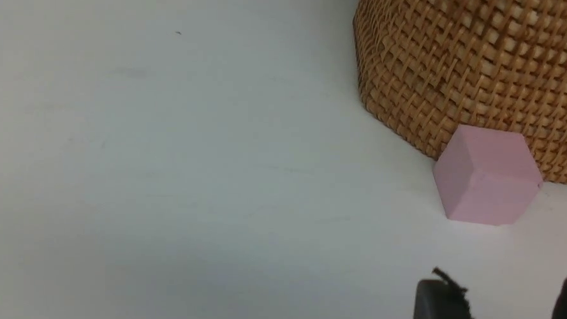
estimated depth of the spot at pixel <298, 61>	36 centimetres
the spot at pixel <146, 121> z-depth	29 centimetres
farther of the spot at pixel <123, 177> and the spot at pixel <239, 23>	The spot at pixel <239, 23>
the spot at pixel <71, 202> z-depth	25 centimetres
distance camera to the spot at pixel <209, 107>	31 centimetres
